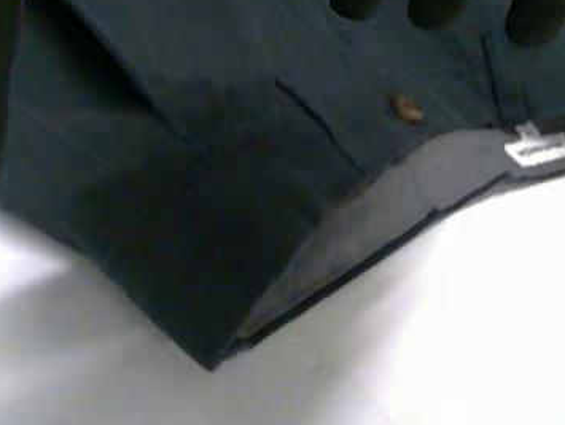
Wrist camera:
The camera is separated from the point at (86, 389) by 16 centimetres.
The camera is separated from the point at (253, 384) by 18 centimetres.
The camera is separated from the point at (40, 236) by 18 centimetres.
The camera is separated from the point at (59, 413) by 15 centimetres.
